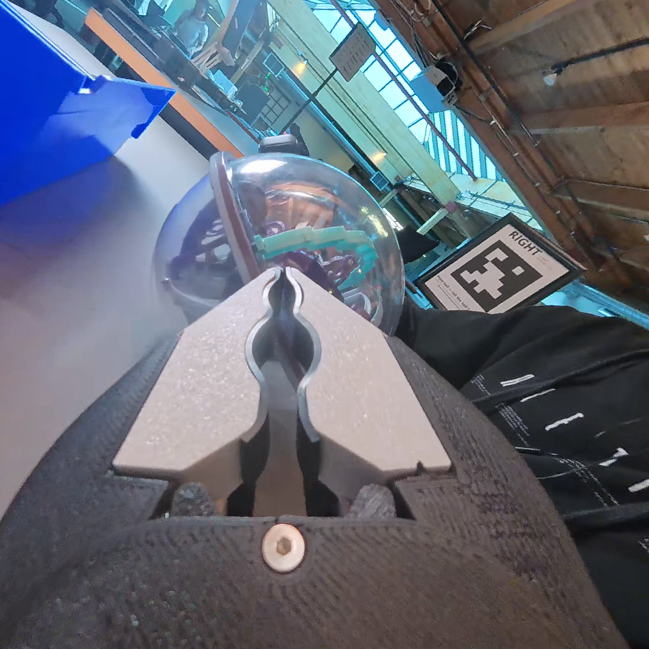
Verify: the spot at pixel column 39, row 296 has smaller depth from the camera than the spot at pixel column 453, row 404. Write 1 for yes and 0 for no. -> 0
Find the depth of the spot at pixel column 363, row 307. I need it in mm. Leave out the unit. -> 172
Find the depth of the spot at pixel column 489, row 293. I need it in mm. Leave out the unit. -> 965
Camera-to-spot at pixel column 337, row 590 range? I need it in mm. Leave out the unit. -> 49
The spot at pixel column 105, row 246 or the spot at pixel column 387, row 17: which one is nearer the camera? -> spot at pixel column 105, row 246
